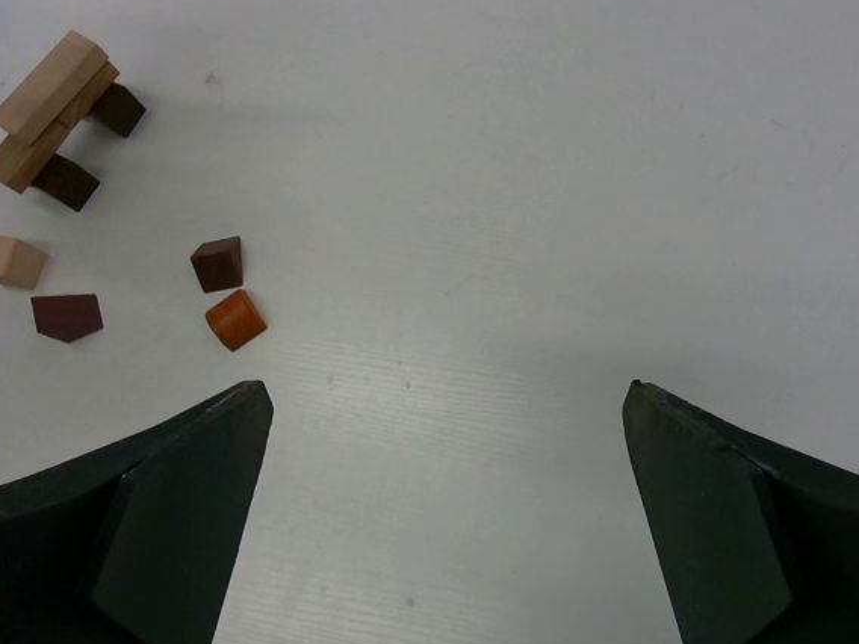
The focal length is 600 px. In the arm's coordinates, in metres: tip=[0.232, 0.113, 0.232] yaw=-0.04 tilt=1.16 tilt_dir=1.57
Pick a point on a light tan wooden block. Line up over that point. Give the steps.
Light tan wooden block: pixel (35, 103)
Going straight down, the gripper lands at: (483, 457)
Offset right in the picture ≈ -0.311 m
Offset up in the picture ≈ 0.245 m
Picture right, in the arm's axes = (cos(yaw), sin(yaw)) = (cos(-0.04), sin(-0.04)) = (0.999, -0.040)
Picture up, in the arm's axes = (-sin(yaw), cos(yaw)) = (0.040, 0.999)
Move = offset right × picture right + offset up × picture up = -0.311 × (0.999, -0.040) + 0.245 × (0.040, 0.999) = (-0.301, 0.257) m
New position = tip + move = (0.232, 0.113) + (-0.301, 0.257) = (-0.069, 0.370) m
Distance to move = √((-0.301)² + 0.257²) = 0.396 m
Lined up to begin with (within 0.02 m)? 0.396 ≥ 0.02, so no
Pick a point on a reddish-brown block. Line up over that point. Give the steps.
Reddish-brown block: pixel (217, 260)
Going straight down, the gripper lands at: (483, 457)
Offset right in the picture ≈ -0.181 m
Offset up in the picture ≈ 0.134 m
Picture right, in the arm's axes = (cos(yaw), sin(yaw)) = (cos(-0.04), sin(-0.04)) = (0.999, -0.040)
Picture up, in the arm's axes = (-sin(yaw), cos(yaw)) = (0.040, 0.999)
Move = offset right × picture right + offset up × picture up = -0.181 × (0.999, -0.040) + 0.134 × (0.040, 0.999) = (-0.175, 0.141) m
New position = tip + move = (0.232, 0.113) + (-0.175, 0.141) = (0.057, 0.254) m
Distance to move = √((-0.175)² + 0.141²) = 0.225 m
Lined up to begin with (within 0.02 m)? 0.225 ≥ 0.02, so no
